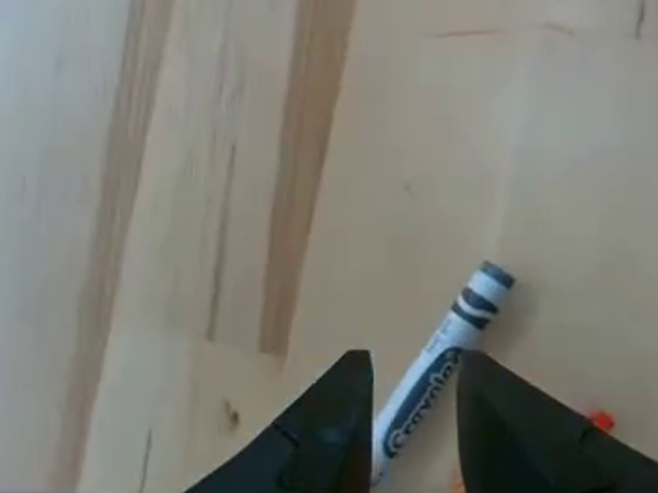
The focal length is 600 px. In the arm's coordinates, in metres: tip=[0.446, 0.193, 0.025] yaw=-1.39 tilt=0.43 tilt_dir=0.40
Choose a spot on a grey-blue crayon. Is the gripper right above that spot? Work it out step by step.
Grey-blue crayon: pixel (458, 326)
Going straight down, the gripper lands at: (421, 370)
Offset right in the picture: about 0.008 m
Offset up in the picture: about 0.010 m
Picture right, in the arm's axes = (cos(yaw), sin(yaw)) = (cos(-1.39), sin(-1.39)) = (0.180, -0.984)
Picture up, in the arm's axes = (-sin(yaw), cos(yaw)) = (0.984, 0.180)
Move = offset right * picture right + offset up * picture up = 0.008 * (0.180, -0.984) + 0.010 * (0.984, 0.180) = (0.011, -0.006) m
Goal = tip + move = (0.446, 0.193) + (0.011, -0.006) = (0.457, 0.187) m
Distance to move = sqrt(0.011^2 + (-0.006)^2) = 0.013 m
Lined up (within 0.02 m)? 0.013 < 0.02, so yes
